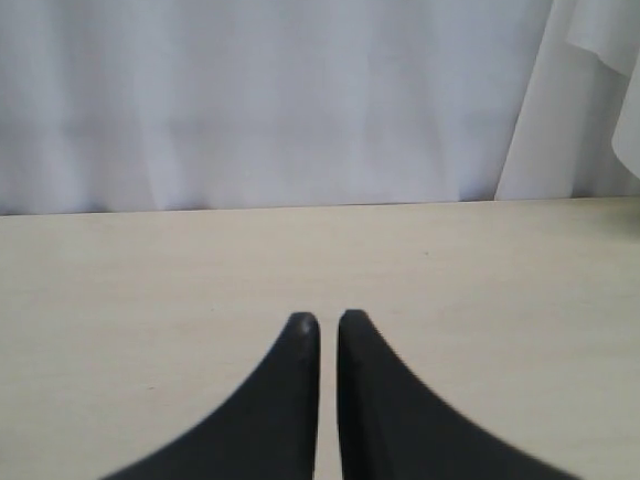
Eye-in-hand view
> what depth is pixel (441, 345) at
roughly 48.8 centimetres
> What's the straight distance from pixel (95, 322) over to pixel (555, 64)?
roughly 62.0 centimetres
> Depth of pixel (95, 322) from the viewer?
roughly 50.5 centimetres
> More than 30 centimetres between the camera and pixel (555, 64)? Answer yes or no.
yes
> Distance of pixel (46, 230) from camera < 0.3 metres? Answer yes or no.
no
